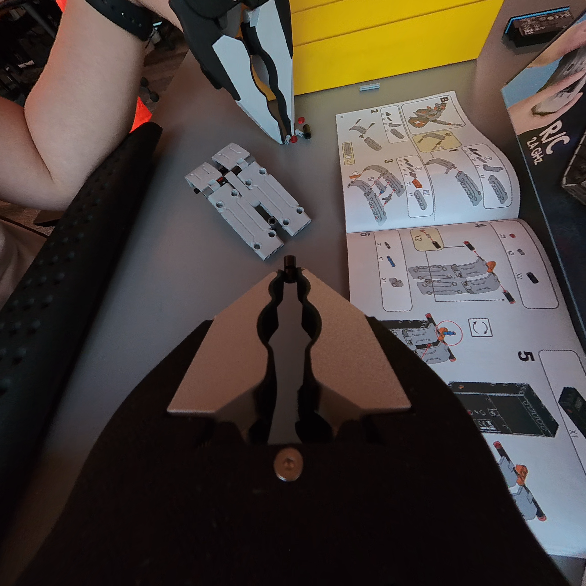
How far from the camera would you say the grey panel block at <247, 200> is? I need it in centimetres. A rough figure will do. Roughly 21 cm
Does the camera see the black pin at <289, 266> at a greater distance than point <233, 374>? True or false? True
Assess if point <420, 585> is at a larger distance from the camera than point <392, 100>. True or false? False
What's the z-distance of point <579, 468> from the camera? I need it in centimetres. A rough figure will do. Roughly 12 cm
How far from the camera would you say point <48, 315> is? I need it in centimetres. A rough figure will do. Roughly 20 cm
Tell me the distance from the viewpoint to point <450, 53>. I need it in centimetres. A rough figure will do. Roughly 28 cm
